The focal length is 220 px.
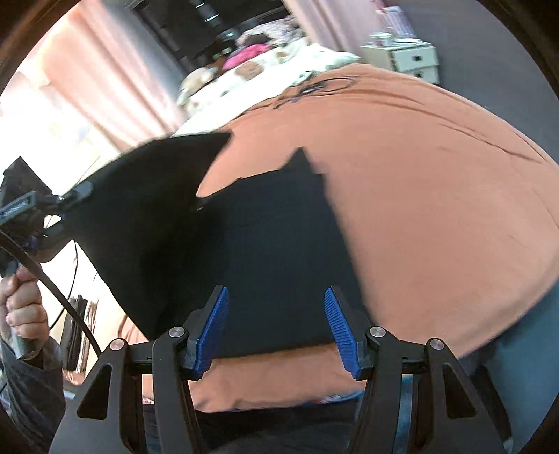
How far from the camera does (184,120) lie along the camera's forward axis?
4.387 feet

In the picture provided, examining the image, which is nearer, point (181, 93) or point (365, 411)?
point (365, 411)

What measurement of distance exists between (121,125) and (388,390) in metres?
1.937

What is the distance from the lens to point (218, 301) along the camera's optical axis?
0.328 feet

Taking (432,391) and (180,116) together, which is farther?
(180,116)

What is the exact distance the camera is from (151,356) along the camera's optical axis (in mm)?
64

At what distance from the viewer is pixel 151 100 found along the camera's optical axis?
3.741ft

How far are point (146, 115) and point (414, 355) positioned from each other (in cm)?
180.7

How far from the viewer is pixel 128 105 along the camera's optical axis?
3.657 ft

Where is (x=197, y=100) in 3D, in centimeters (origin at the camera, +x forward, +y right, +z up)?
(128.4, -57.9, 97.6)

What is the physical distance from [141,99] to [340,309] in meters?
1.760

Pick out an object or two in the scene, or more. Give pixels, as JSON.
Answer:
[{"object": "garment", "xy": [273, 251]}, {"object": "bedspread", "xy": [436, 195]}]

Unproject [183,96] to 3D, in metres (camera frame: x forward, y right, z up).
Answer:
(1.239, -0.685, 1.005)

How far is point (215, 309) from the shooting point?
0.093 meters

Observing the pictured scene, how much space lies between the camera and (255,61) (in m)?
1.183

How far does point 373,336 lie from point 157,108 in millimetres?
1731

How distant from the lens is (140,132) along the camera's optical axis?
1.307 metres

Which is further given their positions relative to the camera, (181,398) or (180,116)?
(180,116)
